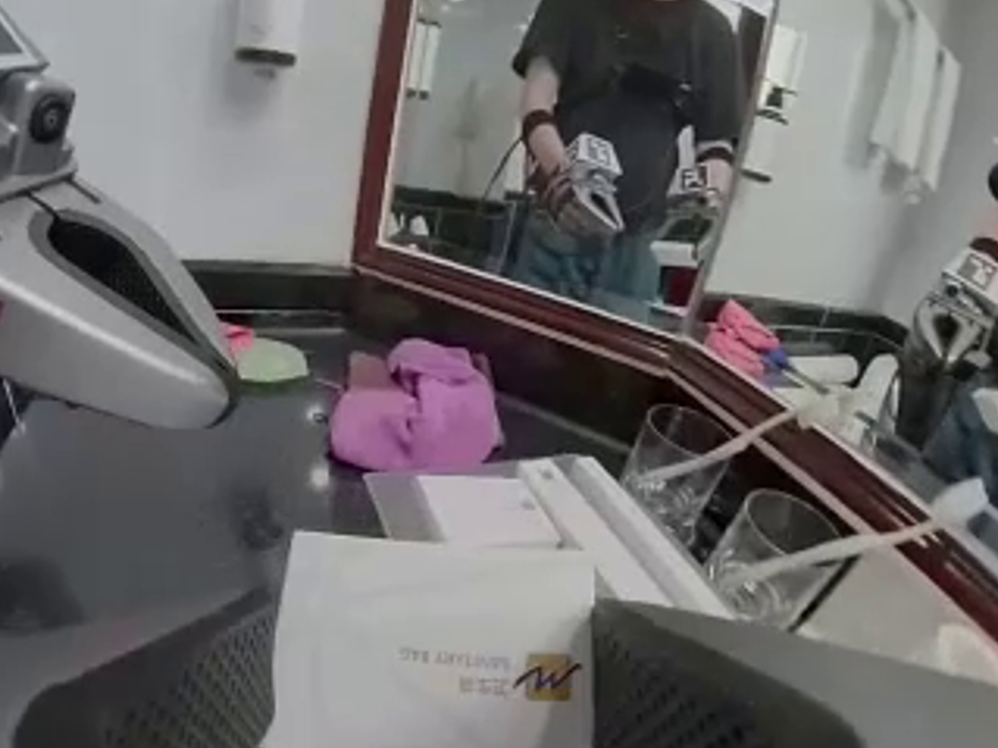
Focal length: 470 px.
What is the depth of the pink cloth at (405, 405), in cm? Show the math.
True size ≈ 14.6 cm
Endpoints: (339, 405), (492, 405)
Size in pixels = 492 - 339 = 153 px
Depth = focal length * true size / size in pixels = 470 * 14.6 / 153 = 44.8 cm
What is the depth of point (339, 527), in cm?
33.3
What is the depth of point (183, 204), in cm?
49.0
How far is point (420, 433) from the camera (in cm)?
39.1
